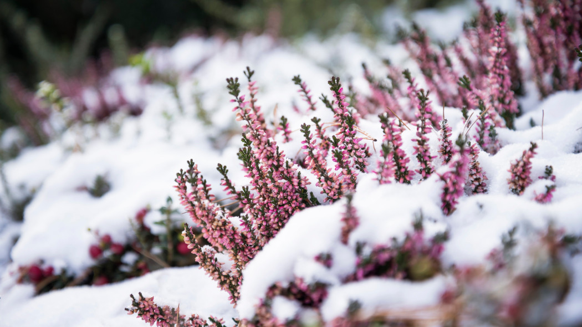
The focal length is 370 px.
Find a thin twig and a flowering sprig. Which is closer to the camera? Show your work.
Thin twig: at (151, 256), depth ≈ 34.7 cm
Flowering sprig: at (501, 74), depth ≈ 29.3 cm
Depths: 29.3 < 34.7
Answer: flowering sprig
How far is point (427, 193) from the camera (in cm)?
22.7
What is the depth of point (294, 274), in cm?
20.7
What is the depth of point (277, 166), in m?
0.244
